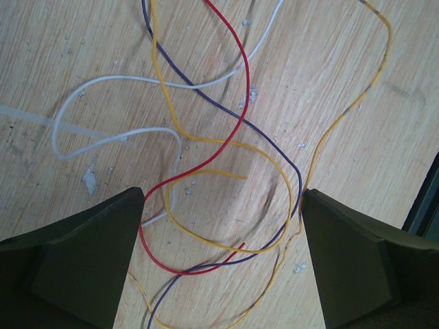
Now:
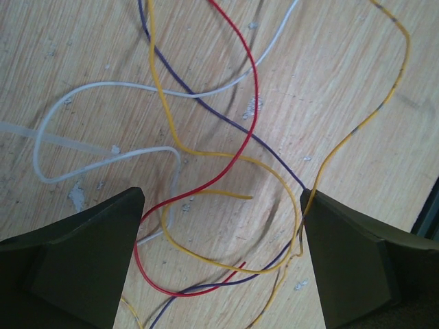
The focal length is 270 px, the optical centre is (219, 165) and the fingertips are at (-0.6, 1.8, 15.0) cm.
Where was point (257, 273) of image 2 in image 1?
[256, 253]
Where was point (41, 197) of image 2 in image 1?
[58, 180]
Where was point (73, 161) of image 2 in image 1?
[87, 146]
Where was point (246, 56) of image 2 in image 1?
[240, 51]
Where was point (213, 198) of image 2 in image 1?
[213, 182]
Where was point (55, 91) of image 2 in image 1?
[71, 85]
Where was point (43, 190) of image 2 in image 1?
[60, 174]
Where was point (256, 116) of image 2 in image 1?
[251, 104]
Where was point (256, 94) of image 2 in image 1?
[248, 84]
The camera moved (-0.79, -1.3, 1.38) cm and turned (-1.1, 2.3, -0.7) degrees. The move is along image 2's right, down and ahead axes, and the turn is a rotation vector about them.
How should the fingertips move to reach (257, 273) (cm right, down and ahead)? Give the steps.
Same point in image 1: (256, 253)
Lens distortion: small
Corrected for the turn = (256, 253) rotated by (1.1, -2.3, 0.7) degrees = (244, 247)
Shift in y = 247 - 273 = -26 px
Pixels from centre = 247 - 165 = 82 px
Depth = (focal length × move down - pixels from centre × move ahead) / shift = (270 × (-1.3) - 82 × 1.38) / (-26) = (-351 - 113.16) / (-26) = -464.16 / (-26) = 17.9 cm
Right of the camera = (x - centre x) × depth / focal length = (257 - 219) × 17.9 / 270 = 2.5 cm
Down from the camera = (y - centre y) × depth / focal length = (273 - 165) × 17.9 / 270 = 7.2 cm
From the fingertips = (right, down, depth) - fingertips = (2.5, 7.2, 17.9) - (-0.6, 1.8, 15.0) = (3.1, 5.4, 2.9) cm
Would the fingertips close on that exact spot? no
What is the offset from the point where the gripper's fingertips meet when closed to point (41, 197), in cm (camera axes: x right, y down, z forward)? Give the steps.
Same point in image 1: (58, 180)
Lens distortion: small
Corrected for the turn = (58, 180) rotated by (1.1, -2.3, 0.7) degrees = (43, 173)
Shift in y = 173 - 197 = -24 px
Pixels from centre = 173 - 165 = 8 px
Depth = (focal length × move down - pixels from centre × move ahead) / shift = (270 × (-1.3) - 8 × 1.38) / (-24) = (-351 - 11.04) / (-24) = -362.04 / (-24) = 15.1 cm
Right of the camera = (x - centre x) × depth / focal length = (41 - 219) × 15.1 / 270 = -10.0 cm
Down from the camera = (y - centre y) × depth / focal length = (197 - 165) × 15.1 / 270 = 1.8 cm
From the fingertips = (right, down, depth) - fingertips = (-10.0, 1.8, 15.1) - (-0.6, 1.8, 15.0) = (-9.4, 0.0, 0.1) cm
Would the fingertips close on that exact spot? no
